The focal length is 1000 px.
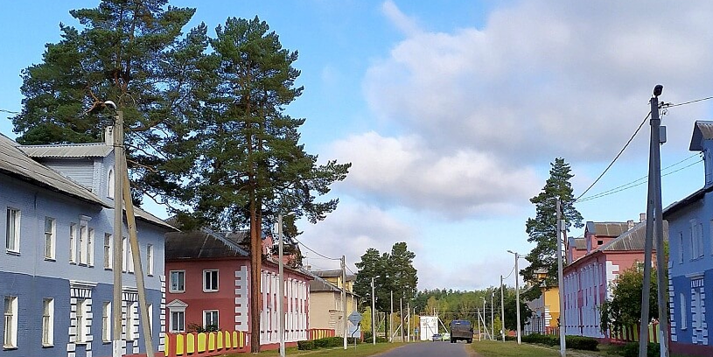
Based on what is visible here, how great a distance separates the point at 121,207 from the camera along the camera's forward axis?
2432 centimetres

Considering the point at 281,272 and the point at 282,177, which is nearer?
the point at 281,272

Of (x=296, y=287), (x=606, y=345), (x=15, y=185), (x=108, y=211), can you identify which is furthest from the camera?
(x=296, y=287)

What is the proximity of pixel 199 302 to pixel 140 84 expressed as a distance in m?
19.9

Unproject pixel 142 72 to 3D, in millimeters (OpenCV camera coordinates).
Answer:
(-10477, -5204, 49358)

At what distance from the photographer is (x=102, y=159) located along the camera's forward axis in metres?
40.3

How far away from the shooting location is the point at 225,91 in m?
53.2

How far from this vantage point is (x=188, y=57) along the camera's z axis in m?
49.4

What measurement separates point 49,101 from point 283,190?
13.0m

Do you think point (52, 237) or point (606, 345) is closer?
point (52, 237)

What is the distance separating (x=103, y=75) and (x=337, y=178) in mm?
14205

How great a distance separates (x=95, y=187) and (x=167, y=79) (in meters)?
11.3

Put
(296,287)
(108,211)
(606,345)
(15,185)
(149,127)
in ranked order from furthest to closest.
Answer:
(296,287) > (606,345) > (149,127) > (108,211) > (15,185)

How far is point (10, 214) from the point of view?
106 ft

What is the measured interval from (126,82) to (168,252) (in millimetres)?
18791

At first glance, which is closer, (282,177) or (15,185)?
(15,185)

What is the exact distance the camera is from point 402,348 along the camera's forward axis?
71.8m

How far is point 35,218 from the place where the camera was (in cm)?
3366

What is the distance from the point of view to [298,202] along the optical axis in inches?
2173

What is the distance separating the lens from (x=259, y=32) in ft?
180

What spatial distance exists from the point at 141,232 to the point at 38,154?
649cm

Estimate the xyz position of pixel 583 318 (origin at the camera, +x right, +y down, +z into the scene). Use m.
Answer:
(17.59, 10.85, 76.43)

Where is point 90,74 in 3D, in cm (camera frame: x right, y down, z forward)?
(-1284, -501, 4882)
